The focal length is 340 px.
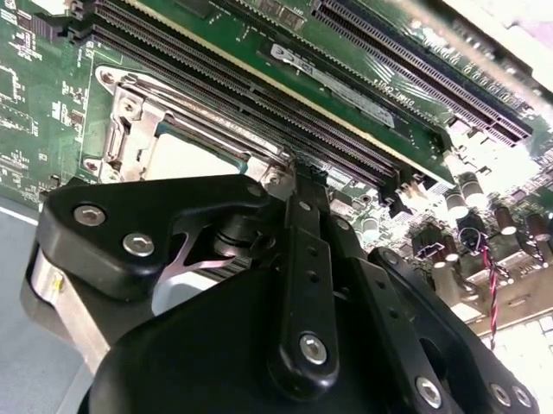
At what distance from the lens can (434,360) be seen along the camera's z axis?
0.294 ft

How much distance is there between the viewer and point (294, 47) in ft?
0.377

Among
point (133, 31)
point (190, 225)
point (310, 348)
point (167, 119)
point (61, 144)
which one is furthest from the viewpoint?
point (61, 144)

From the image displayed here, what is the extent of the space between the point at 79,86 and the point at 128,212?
3.79 inches

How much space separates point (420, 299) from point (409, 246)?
9.0cm

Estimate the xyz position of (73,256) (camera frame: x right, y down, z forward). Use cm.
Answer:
(-4.1, 1.0, 6.9)

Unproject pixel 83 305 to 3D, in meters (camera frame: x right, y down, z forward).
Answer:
(-0.038, 0.020, 0.067)

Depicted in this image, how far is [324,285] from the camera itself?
81 millimetres

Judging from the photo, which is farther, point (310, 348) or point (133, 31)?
point (133, 31)

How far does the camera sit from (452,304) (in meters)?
0.173

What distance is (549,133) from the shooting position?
0.130m

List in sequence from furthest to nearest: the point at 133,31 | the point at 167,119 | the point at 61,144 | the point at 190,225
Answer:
the point at 61,144
the point at 167,119
the point at 133,31
the point at 190,225

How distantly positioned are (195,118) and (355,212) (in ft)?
0.293

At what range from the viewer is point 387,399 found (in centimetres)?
6.4

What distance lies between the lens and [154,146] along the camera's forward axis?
0.152 m

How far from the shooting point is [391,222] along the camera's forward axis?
0.175 meters

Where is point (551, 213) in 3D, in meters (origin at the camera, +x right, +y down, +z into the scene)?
(0.127, 0.004, 0.155)

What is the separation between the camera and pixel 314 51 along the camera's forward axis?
11.9cm

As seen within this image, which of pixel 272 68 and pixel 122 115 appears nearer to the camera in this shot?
pixel 272 68

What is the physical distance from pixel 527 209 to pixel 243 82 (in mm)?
139

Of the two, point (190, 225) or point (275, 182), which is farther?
point (275, 182)

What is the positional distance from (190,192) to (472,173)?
121 mm

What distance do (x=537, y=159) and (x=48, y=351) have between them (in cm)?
24.6
